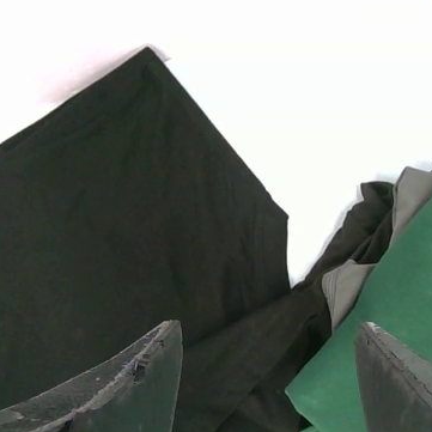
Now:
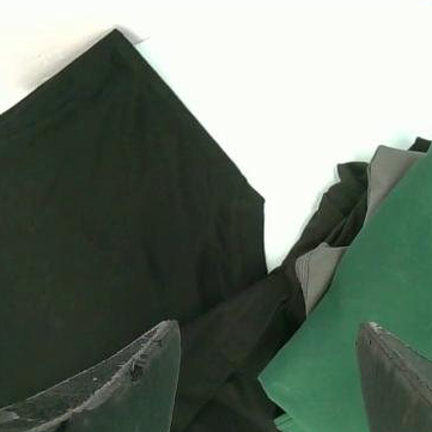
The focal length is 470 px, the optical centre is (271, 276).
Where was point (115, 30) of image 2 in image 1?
[146, 48]
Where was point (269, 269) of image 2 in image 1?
[292, 284]
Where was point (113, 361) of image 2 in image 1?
on the gripper
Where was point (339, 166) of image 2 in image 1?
[362, 186]
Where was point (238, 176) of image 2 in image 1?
[263, 192]
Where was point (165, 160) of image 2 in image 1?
[192, 175]
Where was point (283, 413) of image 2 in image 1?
[309, 426]
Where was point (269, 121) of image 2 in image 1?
[294, 140]
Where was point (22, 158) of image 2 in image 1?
[49, 169]
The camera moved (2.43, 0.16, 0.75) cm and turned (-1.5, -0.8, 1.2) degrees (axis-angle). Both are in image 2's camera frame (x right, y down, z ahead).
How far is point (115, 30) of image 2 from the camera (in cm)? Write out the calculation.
Match in image 1: (146, 48)
Lens distortion: small
With the camera's turn undone = (146, 48) rotated by (1.5, 0.8, -1.2) degrees = (147, 36)
Disparity in x = 147 - 115 = 32 px
Pixels from centre = 147 - 271 = -124 px
Depth = (focal length * move right - pixels from centre * move ahead) / disparity = (470 * 2.43 - (-124) * 0.75) / 32 = (1142.1 - (-93)) / 32 = 1235.1 / 32 = 38.6 cm
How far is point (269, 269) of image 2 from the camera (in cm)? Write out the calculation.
Match in image 1: (292, 284)
Lens distortion: small
With the camera's turn undone = (292, 284) rotated by (1.5, 0.8, -1.2) degrees = (299, 271)
Disparity in x = 299 - 269 = 30 px
Pixels from centre = 299 - 271 = 28 px
Depth = (focal length * move right - pixels from centre * move ahead) / disparity = (470 * 2.43 - 28 * 0.75) / 30 = (1142.1 - 21) / 30 = 1121.1 / 30 = 37.4 cm
